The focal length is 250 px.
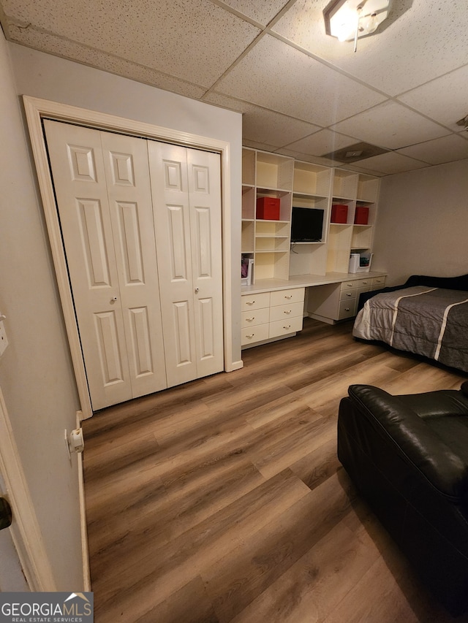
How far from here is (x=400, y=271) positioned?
13.8 ft

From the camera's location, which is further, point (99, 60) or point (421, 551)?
point (99, 60)

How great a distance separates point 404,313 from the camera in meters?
2.89

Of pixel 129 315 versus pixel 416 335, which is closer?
pixel 129 315

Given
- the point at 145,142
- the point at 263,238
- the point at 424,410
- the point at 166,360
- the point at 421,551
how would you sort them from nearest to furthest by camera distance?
the point at 421,551, the point at 424,410, the point at 145,142, the point at 166,360, the point at 263,238

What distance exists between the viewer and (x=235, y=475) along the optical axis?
148 cm

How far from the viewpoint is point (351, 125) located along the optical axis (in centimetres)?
232

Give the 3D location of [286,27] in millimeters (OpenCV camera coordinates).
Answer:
(265, -1441, 1253)

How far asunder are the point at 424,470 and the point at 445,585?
0.36 meters

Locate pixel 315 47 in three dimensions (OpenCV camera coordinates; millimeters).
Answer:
(457, -1479, 1386)

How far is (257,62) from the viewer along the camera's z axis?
58.7 inches

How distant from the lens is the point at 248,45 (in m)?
1.37

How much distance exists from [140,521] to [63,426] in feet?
2.05

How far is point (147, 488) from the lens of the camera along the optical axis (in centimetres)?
140

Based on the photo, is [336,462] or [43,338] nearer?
[43,338]

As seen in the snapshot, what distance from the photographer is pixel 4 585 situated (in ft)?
1.47

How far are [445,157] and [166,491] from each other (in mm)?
4770

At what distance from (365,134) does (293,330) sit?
2289mm

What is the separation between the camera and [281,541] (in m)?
1.15

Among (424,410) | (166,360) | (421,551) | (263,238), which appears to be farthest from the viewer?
(263,238)

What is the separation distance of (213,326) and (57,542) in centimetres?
184

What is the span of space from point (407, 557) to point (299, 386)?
1.39 m

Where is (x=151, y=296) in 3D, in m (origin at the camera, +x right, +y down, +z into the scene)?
(-0.68, -0.12, 2.03)
